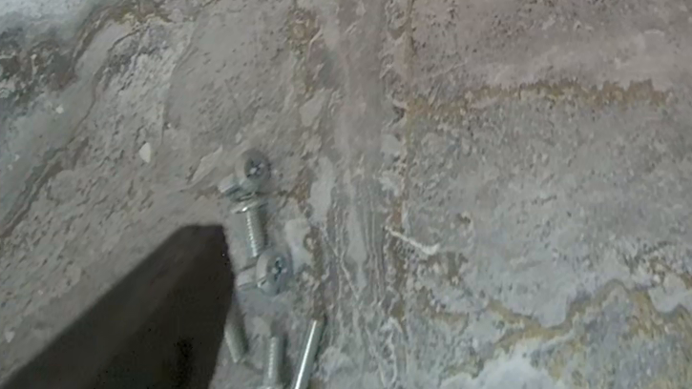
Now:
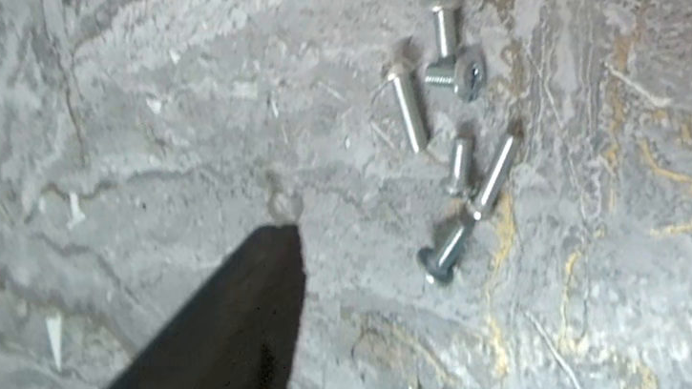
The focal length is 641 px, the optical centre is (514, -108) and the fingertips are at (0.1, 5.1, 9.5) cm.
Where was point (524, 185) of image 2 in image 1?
[332, 369]
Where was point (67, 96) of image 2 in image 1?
out of view
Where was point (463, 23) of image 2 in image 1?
[269, 221]
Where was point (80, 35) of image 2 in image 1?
out of view
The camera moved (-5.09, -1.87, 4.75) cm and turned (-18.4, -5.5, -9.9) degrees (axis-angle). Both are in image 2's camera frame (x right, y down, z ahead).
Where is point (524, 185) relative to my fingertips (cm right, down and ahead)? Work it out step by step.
In image 1: (332, 369)
Lens distortion: small
With the camera's turn undone = (332, 369) rotated by (18.4, 5.5, 9.9) degrees = (369, 72)
Parallax in x = 369 - 524 = -155 px
Pixels from centre = 369 - 514 = -145 px
Depth = (focal length × move right - pixels from centre × move ahead) / parallax = (641 × (-5.09) - (-145) × 4.75) / (-155) = (-3262.69 - (-688.75)) / (-155) = -2573.94 / (-155) = 16.6 cm
Right of the camera ≈ 0.3 cm
Down from the camera ≈ 7.1 cm
From the fingertips = (right, down, depth) - fingertips = (0.3, 7.1, 16.6) - (0.1, 5.1, 9.5) = (0.2, 2.0, 7.1) cm
If I closed now, would that point be between the fingertips? no
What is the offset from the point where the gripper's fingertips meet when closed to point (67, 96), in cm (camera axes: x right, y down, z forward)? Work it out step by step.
In image 1: out of view, so can't triangulate
Depth ≈ 24.5 cm
Right of the camera ≈ -17.1 cm
Down from the camera ≈ 7.3 cm
From the fingertips = (right, down, depth) - fingertips = (-17.1, 7.3, 24.5) - (0.1, 5.1, 9.5) = (-17.2, 2.2, 15.0) cm
If I closed now, would that point be between the fingertips? no
